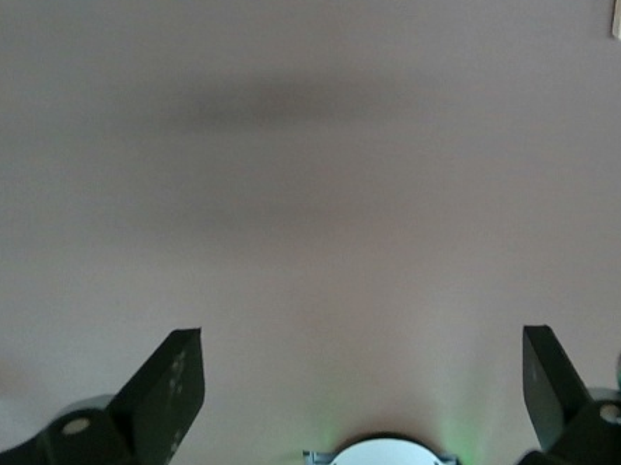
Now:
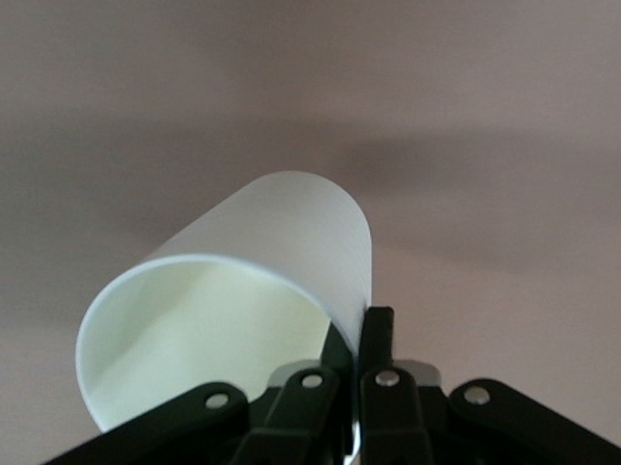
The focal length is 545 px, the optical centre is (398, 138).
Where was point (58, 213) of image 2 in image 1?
[157, 63]
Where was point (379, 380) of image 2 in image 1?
on the gripper
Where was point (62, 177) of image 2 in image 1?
[159, 40]
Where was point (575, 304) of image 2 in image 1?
[456, 87]
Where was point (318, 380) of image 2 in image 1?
on the gripper
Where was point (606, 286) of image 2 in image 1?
[471, 72]
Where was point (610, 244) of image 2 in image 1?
[467, 44]
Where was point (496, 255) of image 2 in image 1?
[404, 59]
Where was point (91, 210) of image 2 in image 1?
[176, 59]
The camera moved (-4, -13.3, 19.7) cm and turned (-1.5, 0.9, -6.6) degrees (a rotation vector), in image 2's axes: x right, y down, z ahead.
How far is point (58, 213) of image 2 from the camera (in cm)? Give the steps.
Match in image 1: (157, 63)
Lens distortion: small
Corrected for the turn = (157, 63) rotated by (1.5, -0.9, 6.6) degrees = (157, 20)
Disparity in y = 20 - 213 = -193 px
Pixels from centre = 20 - 138 = -118 px
Depth = (focal length × move down - pixels from centre × move ahead) / disparity = (545 × (-13.3) - (-118) × 19.7) / (-193) = (-7248.5 - (-2324.6)) / (-193) = -4923.9 / (-193) = 25.5 cm
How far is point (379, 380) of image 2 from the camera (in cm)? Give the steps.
Match in image 1: it moves with the camera, so can't triangulate
Depth ≈ 11.6 cm
